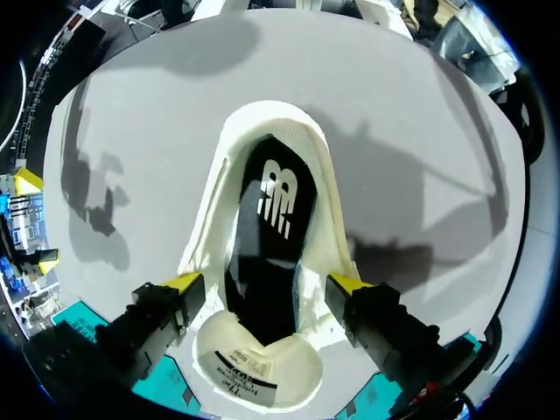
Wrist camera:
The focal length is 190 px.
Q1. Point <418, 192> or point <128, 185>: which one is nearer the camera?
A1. The nearer one is point <418, 192>.

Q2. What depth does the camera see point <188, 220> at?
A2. Looks like 198 mm.

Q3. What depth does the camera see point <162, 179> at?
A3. I'd say 195 mm.

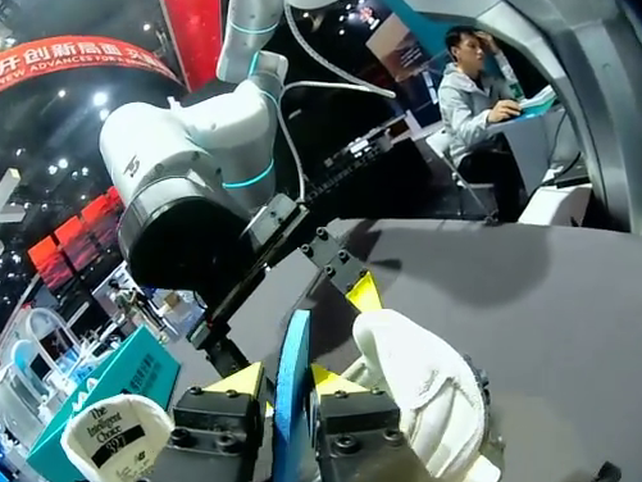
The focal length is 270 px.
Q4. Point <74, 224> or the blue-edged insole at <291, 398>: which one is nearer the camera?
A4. The nearer one is the blue-edged insole at <291, 398>.

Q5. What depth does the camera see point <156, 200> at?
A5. Looks like 125 mm.

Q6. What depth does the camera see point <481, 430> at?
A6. I'd say 86 mm.

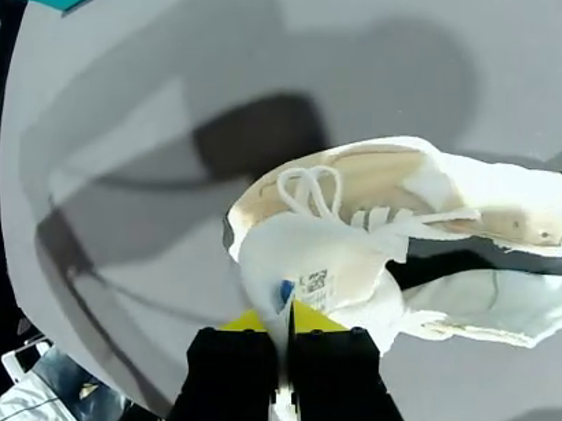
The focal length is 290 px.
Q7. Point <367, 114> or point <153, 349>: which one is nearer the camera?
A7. The nearer one is point <367, 114>.

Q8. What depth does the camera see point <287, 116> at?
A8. Looks like 212 mm.

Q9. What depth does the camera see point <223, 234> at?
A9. I'd say 243 mm.

